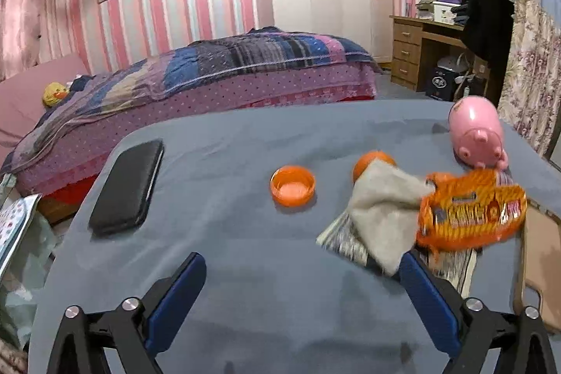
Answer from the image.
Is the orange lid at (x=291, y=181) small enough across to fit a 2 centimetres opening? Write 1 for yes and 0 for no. 0
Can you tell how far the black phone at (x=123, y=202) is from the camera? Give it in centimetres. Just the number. 20.8
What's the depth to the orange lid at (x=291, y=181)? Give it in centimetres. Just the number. 23.1
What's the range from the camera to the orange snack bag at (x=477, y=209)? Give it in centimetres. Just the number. 16.3
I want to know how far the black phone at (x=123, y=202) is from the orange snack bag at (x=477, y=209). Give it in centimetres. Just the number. 34.5
